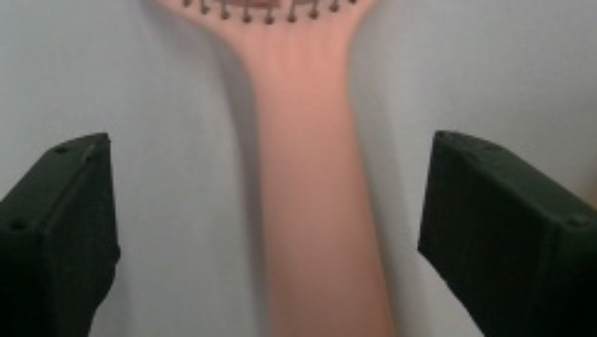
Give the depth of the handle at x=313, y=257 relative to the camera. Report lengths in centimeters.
11.0
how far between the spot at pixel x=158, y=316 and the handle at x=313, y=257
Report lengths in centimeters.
4.7
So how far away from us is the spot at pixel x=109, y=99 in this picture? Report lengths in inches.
5.2
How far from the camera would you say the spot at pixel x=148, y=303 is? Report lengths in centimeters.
13.0
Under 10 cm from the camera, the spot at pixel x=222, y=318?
no
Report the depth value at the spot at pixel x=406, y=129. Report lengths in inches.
5.6
